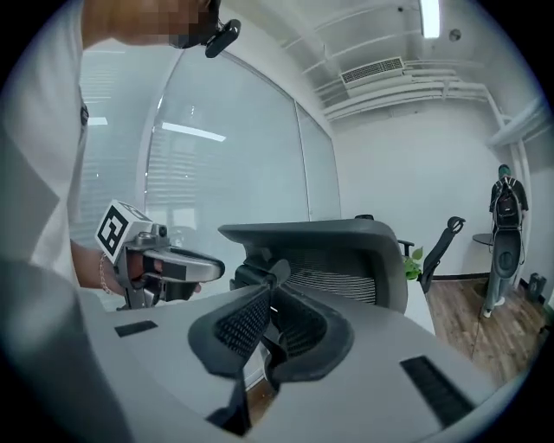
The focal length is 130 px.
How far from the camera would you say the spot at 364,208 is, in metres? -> ~1.786 metres
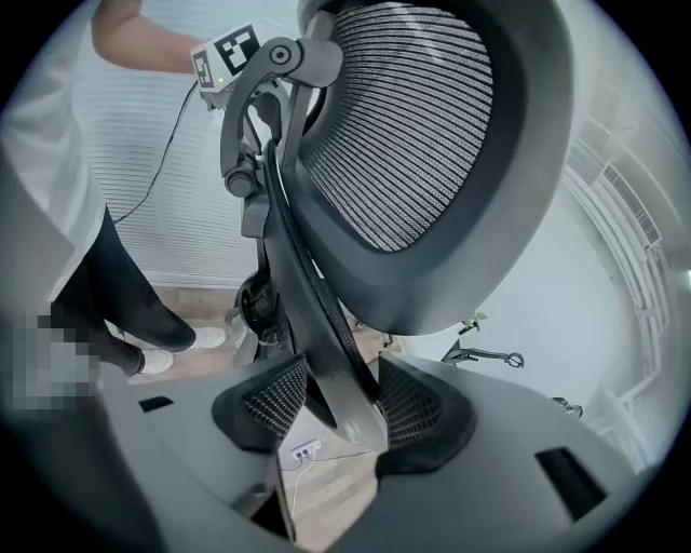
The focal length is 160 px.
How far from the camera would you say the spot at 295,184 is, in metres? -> ~0.115 metres
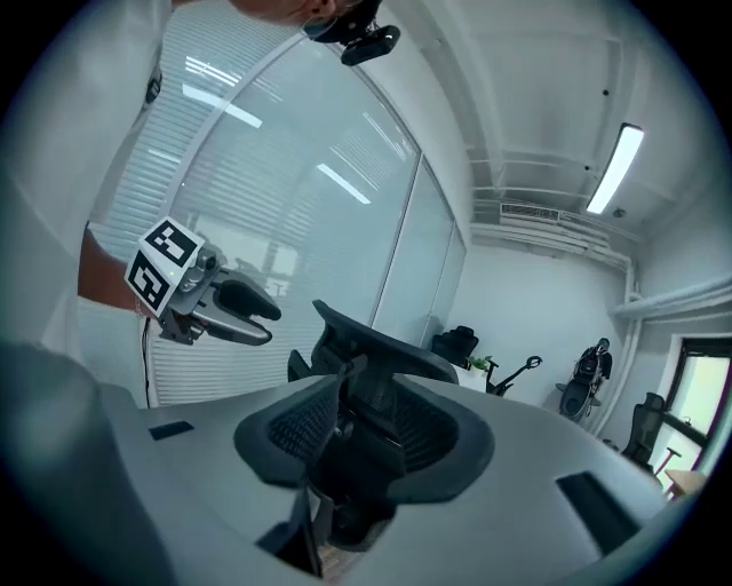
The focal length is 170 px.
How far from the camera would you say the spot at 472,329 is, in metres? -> ~2.601 metres
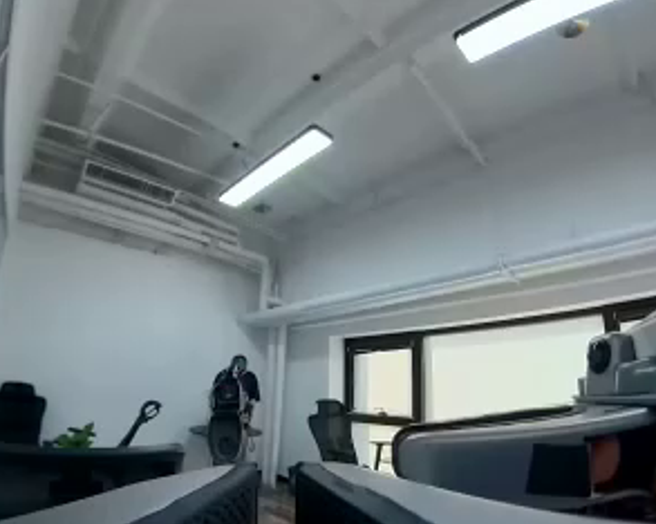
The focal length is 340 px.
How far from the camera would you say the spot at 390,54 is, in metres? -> ~1.994 metres
